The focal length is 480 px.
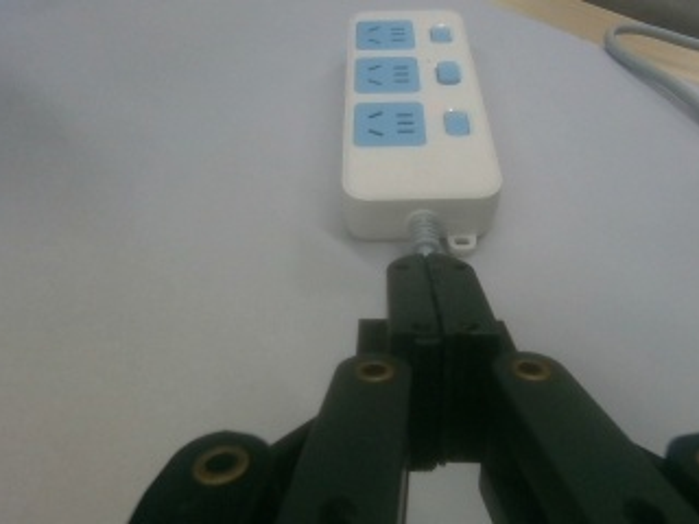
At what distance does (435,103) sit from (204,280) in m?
0.142

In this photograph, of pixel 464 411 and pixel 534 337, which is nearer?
pixel 464 411

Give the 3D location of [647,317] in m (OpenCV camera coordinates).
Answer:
(0.128, 0.024, 0.194)

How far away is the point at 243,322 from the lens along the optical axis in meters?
0.205

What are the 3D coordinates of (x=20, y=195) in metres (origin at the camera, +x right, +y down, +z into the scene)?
(-0.170, -0.035, 0.258)

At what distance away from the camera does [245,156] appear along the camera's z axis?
0.267 m

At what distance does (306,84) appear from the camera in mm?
306

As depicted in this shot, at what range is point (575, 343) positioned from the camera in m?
0.189

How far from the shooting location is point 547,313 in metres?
0.198

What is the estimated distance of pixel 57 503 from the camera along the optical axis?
0.168 metres

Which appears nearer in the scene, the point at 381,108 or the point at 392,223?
the point at 392,223

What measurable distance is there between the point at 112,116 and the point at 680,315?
0.321m

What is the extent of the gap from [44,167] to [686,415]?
32.9 centimetres

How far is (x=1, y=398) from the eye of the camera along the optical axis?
0.192 meters

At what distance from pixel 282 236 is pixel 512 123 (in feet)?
0.497

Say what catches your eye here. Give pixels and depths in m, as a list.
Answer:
- strip (420,121): 0.231 m

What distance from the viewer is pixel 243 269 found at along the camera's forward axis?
221 millimetres
